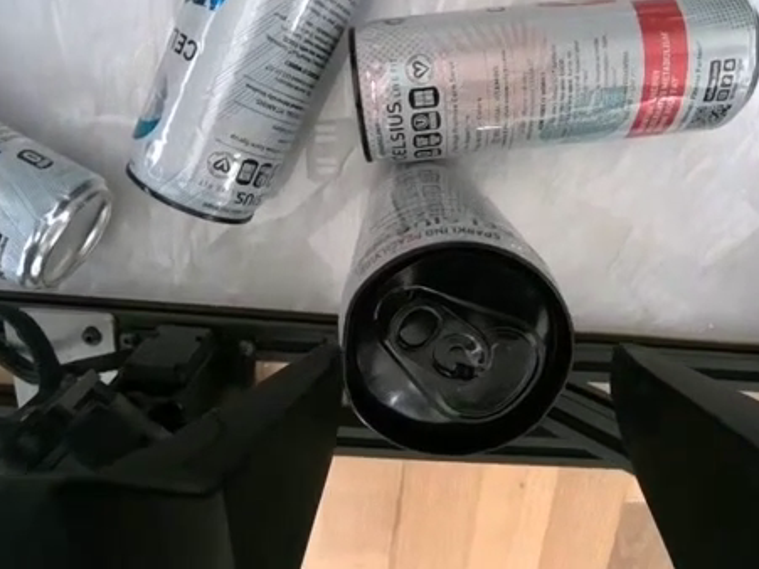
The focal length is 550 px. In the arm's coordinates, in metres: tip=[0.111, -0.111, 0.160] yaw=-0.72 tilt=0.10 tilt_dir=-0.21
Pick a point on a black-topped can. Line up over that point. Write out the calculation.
Black-topped can: at (456, 335)
Going straight down, the gripper lands at: (460, 332)
Error right in the image ≈ 0.000 m
Error up in the image ≈ -0.001 m
Image right, in the arm's axes = (cos(yaw), sin(yaw)) = (cos(-0.72), sin(-0.72)) = (0.752, -0.659)
Image up, in the arm's axes = (-sin(yaw), cos(yaw)) = (0.659, 0.752)
Move = error right · image right + error up · image up = 0.000 · (0.752, -0.659) + (-0.001) · (0.659, 0.752) = (-0.001, -0.001) m
Goal = tip + move = (0.111, -0.111) + (-0.001, -0.001) = (0.110, -0.112) m
Distance to move = √((-0.001)² + (-0.001)²) = 0.001 m
Already lined up (within 0.02 m)? 0.001 < 0.02, so yes
